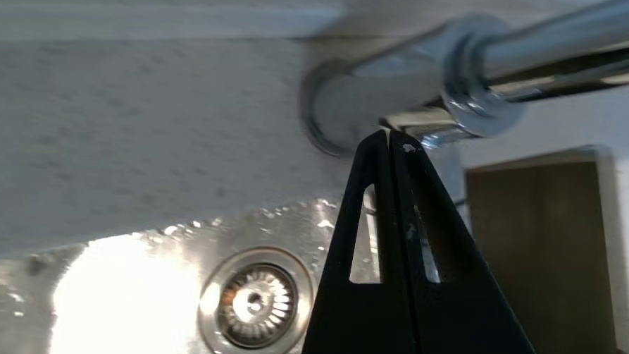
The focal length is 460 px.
Q: Could you estimate how far the spot at pixel (93, 97) is from the camera?
(1) 442 mm
(2) 217 mm
A: (2)
Q: Figure out whether the spot at pixel (320, 115) or the spot at pixel (454, 130) is nearer the camera.
(1) the spot at pixel (320, 115)
(2) the spot at pixel (454, 130)
A: (2)
Q: In this picture, how far from the camera is the spot at pixel (297, 168)?
(1) 628 mm
(2) 157 mm
(3) 249 mm
(4) 395 mm
A: (3)
Q: Tell me the depth offset from the spot at pixel (80, 178) to the spot at pixel (292, 95).
(1) 40 mm
(2) 71 mm
A: (1)
